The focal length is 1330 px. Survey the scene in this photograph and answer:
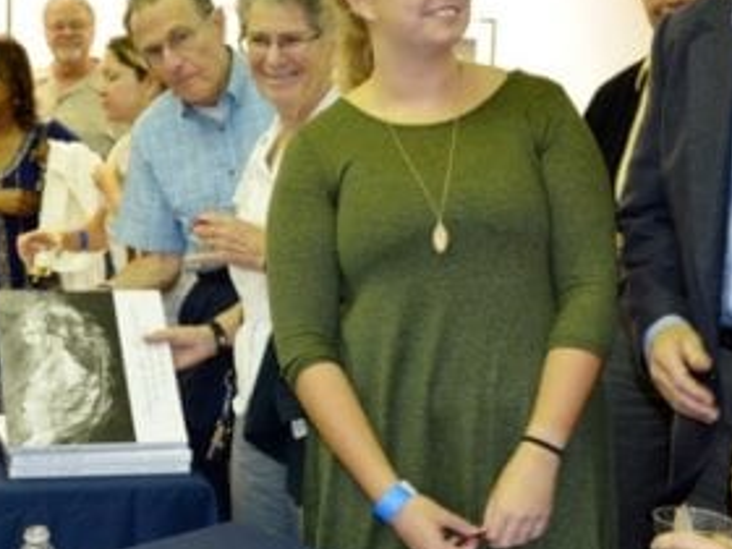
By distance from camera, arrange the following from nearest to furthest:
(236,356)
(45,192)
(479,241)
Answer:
(479,241), (236,356), (45,192)

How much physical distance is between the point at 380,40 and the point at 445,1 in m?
0.13

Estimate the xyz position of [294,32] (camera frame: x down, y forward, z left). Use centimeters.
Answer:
(-50, 276, 15)

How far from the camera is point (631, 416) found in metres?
3.18

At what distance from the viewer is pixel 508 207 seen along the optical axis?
2227 mm

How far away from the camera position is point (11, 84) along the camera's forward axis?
429 centimetres

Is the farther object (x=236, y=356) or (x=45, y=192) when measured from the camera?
(x=45, y=192)

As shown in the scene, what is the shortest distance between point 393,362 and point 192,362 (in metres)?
0.68

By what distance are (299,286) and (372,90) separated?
39 cm

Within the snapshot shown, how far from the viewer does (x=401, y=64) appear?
7.62 feet

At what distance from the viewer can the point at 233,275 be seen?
2.81 meters

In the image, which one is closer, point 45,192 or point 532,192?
point 532,192

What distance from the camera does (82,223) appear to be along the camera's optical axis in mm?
4183

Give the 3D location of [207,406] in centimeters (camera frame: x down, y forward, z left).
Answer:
(30, 298, 36)

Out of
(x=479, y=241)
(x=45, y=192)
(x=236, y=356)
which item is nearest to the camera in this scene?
(x=479, y=241)

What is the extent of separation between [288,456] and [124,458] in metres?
0.33

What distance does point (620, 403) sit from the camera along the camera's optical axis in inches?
126

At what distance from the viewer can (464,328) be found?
2.21 metres

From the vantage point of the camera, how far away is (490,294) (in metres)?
2.22

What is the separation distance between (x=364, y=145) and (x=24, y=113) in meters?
2.42

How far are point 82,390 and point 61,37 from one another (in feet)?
10.9

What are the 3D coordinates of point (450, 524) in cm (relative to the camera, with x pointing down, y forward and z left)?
(40, 212, -13)

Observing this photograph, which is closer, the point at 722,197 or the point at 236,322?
the point at 722,197
